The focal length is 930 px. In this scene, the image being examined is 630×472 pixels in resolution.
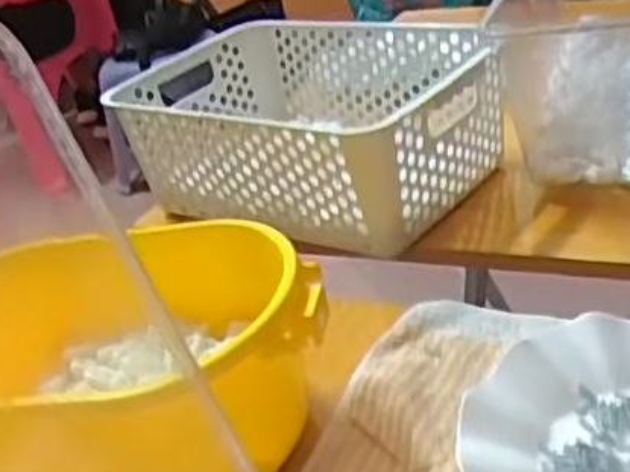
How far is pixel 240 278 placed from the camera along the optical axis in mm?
557

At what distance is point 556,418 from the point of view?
481 mm

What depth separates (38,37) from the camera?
88.18 inches

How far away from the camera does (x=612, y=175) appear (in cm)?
69.7

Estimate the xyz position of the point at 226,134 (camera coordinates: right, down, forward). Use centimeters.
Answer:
(-6.6, -7.7, 70.9)

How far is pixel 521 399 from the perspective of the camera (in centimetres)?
48.7

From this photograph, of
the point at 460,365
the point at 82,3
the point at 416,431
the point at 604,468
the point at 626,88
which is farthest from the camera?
the point at 82,3

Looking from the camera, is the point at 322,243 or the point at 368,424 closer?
the point at 368,424

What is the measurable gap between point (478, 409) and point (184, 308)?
0.19 meters

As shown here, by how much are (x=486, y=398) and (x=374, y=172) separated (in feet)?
0.70

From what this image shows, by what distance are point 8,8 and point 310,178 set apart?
1.74 m

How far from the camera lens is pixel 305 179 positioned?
0.68m

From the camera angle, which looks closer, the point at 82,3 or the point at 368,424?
the point at 368,424

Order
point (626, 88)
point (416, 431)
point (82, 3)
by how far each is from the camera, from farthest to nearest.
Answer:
point (82, 3) → point (626, 88) → point (416, 431)

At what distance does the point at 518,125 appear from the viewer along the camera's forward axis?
0.75 m

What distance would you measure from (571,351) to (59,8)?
6.409 ft

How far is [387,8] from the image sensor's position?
1594 mm

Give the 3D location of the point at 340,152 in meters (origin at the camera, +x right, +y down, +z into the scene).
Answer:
(0.018, -0.057, 0.637)

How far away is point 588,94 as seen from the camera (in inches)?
30.59

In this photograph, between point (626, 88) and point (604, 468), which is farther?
point (626, 88)

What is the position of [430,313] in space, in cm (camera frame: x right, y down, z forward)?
(7.4, 5.0, 59.8)

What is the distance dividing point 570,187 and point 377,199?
0.506ft

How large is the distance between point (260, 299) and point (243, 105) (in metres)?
0.38
